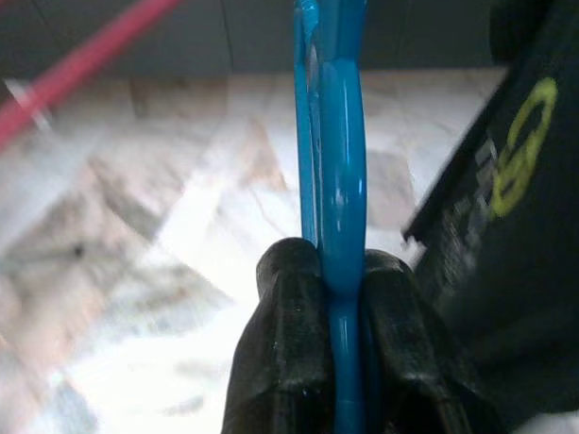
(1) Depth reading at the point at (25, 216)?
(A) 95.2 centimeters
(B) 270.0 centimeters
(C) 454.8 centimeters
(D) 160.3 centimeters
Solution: (A) 95.2 centimeters
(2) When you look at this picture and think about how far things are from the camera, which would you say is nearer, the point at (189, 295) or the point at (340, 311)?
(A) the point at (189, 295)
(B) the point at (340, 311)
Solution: (B) the point at (340, 311)
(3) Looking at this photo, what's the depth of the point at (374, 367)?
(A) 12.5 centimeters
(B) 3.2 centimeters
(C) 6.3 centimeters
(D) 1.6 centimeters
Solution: (C) 6.3 centimeters
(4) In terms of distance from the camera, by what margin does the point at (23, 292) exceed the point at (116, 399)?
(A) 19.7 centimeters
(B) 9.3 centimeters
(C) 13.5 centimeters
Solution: (C) 13.5 centimeters
